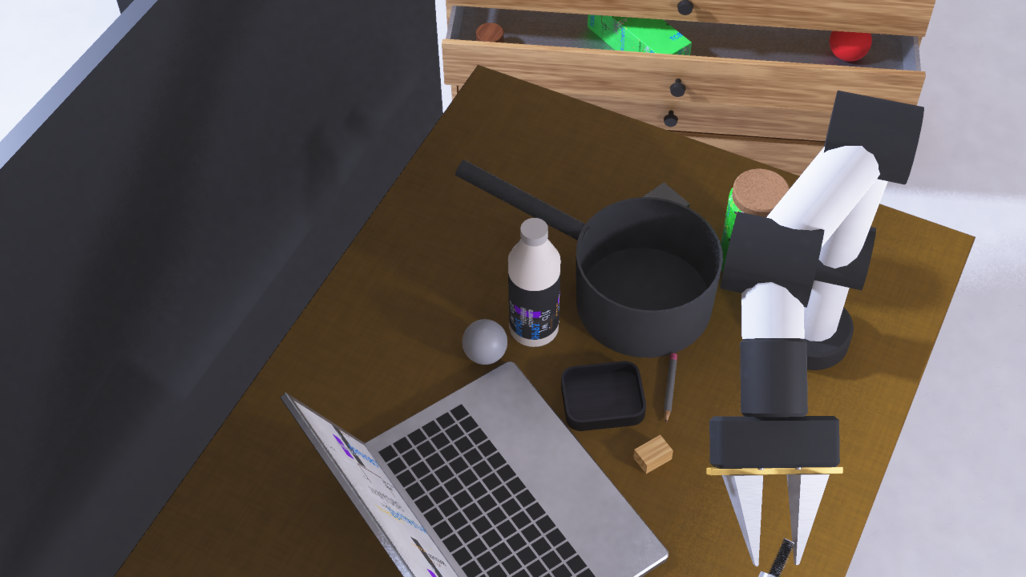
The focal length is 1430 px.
How far is the ball located at (484, 341) away from the block located at (652, 453)? [centimeters] Leave out the unit.

23

Please determine whether the point at (738, 45) is closer to the camera than the block located at (652, 453). Answer yes or no.

No

how far is the bottle located at (534, 286) from the point at (165, 294) in real life
[centimeters] Leave out the unit.

40

Which is closer to the camera if you compare the bolt located at (779, 559) and the bottle located at (534, 286)?

bolt

Estimate the camera's range to the ball located at (484, 341). [centimeters] Leave out the unit.

164

